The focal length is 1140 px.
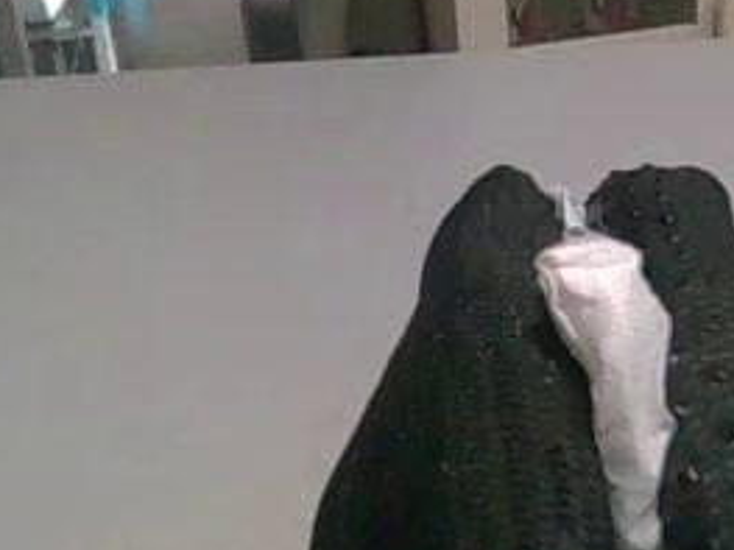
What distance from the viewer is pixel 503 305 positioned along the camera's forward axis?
0.242ft

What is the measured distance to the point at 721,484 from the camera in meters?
0.062

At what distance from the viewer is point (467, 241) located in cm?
8.3

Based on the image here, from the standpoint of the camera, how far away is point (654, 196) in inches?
3.32

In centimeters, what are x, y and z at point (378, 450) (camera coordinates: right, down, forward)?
(0.1, 1.0, 7.1)

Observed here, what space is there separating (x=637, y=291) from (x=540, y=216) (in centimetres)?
1.4

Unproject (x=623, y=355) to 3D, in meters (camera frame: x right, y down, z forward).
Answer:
(0.016, 0.005, 0.069)

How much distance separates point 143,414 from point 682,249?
0.249m

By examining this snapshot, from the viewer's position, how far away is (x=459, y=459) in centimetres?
6.5

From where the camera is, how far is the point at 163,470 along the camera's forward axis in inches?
11.33

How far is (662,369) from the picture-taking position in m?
0.068

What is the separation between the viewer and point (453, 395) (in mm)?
68

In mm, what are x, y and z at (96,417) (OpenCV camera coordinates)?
(-70, 36, 311)

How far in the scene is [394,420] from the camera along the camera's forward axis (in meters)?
0.071
